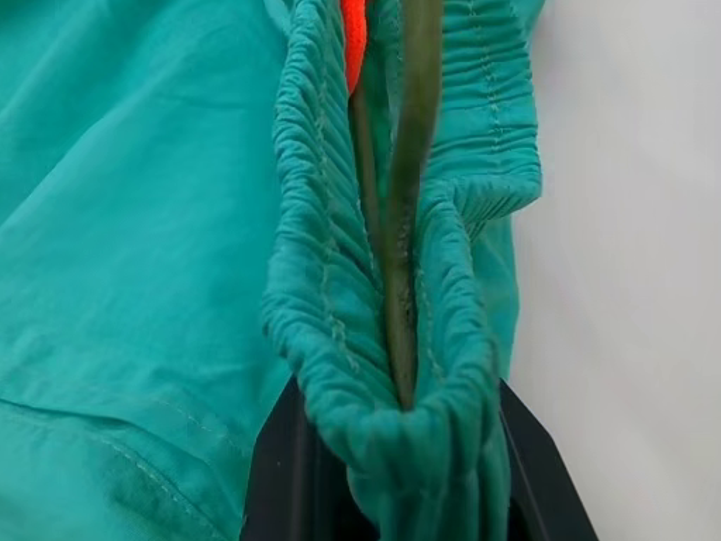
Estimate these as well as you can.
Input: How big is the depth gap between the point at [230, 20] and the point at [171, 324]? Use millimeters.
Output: 30 millimeters
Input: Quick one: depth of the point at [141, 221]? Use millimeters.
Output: 120 millimeters
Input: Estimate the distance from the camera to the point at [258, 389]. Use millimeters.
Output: 98 millimeters
